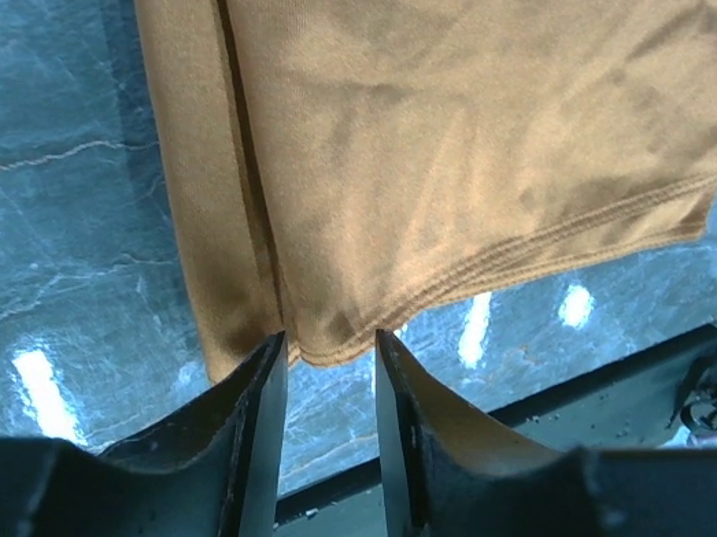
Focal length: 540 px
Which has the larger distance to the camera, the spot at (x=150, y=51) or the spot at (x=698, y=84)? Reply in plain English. Between the spot at (x=698, y=84) and the spot at (x=150, y=51), the one that lies farther from the camera is the spot at (x=698, y=84).
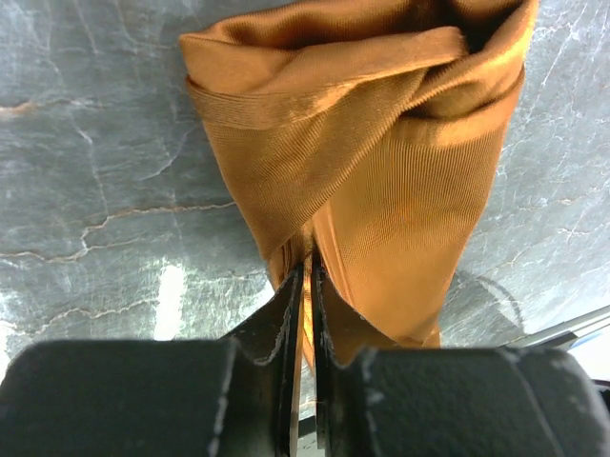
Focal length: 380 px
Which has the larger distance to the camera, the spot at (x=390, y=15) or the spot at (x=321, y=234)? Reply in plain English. Between the spot at (x=321, y=234) and the spot at (x=390, y=15), the one that lies farther from the camera is the spot at (x=321, y=234).
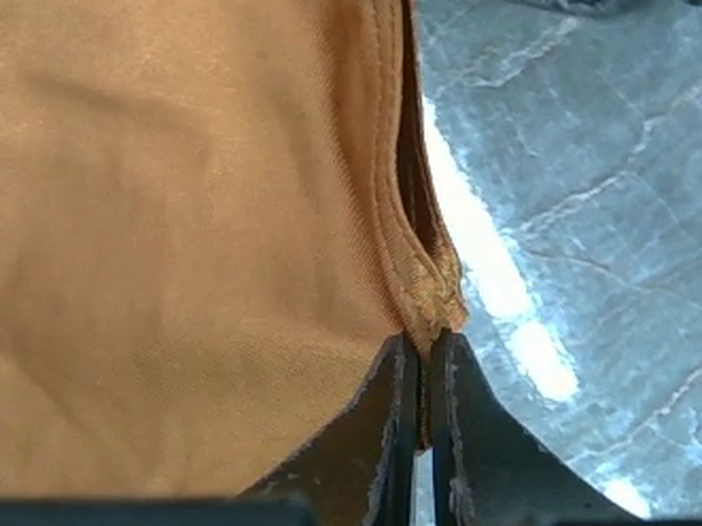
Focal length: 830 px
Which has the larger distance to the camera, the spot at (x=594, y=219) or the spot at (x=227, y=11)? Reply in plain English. Between the spot at (x=227, y=11) and the spot at (x=594, y=219), the one that lies farther from the camera is the spot at (x=594, y=219).
